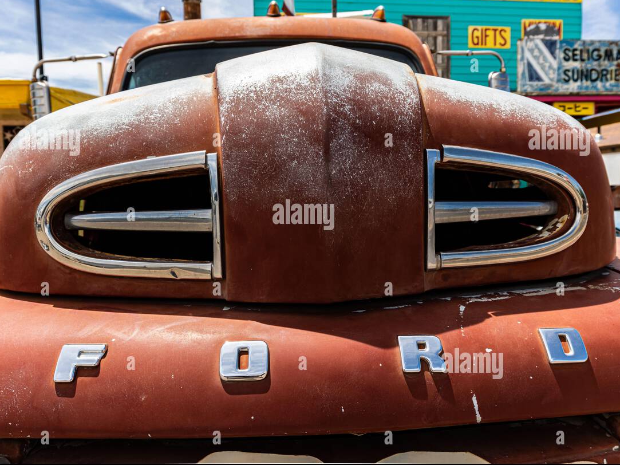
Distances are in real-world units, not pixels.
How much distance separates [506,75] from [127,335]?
2878 millimetres

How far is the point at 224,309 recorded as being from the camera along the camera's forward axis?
134cm

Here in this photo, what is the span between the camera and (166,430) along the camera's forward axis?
43.5 inches

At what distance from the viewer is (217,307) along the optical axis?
53.2 inches

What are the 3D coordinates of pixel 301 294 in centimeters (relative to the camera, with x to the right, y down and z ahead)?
(-2, 16, 132)

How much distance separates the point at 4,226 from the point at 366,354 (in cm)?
102

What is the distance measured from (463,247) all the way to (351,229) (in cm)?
44

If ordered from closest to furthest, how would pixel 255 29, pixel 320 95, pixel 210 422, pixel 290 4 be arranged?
pixel 210 422
pixel 320 95
pixel 255 29
pixel 290 4

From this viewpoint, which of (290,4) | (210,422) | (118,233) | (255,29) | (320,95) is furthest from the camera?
(290,4)

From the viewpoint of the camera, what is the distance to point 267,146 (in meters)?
1.29

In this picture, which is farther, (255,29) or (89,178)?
(255,29)

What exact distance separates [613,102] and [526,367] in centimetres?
1389

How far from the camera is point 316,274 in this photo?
131cm

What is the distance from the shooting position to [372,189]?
1.30 m

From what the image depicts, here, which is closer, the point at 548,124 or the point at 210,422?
the point at 210,422

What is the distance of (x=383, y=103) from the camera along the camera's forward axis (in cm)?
135

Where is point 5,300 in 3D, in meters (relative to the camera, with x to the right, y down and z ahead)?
(-0.83, 0.19, 1.41)

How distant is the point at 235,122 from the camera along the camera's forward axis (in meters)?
1.30

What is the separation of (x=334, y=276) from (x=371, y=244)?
0.12 meters

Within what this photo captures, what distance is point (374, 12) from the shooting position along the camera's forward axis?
10.9ft

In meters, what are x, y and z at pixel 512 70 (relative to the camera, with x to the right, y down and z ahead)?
(6.02, -4.83, 15.67)

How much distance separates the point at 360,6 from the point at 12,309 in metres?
15.4

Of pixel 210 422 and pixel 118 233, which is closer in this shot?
pixel 210 422
